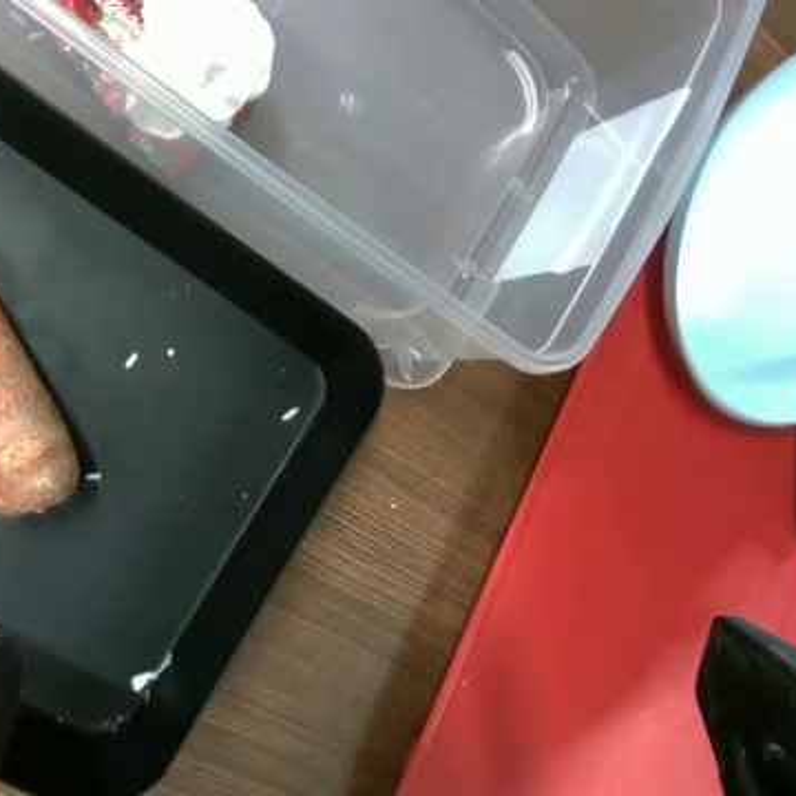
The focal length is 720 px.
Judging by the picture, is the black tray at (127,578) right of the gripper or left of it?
Left
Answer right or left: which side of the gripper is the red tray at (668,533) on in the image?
Right
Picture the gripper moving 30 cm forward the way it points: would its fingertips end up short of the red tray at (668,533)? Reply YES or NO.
NO
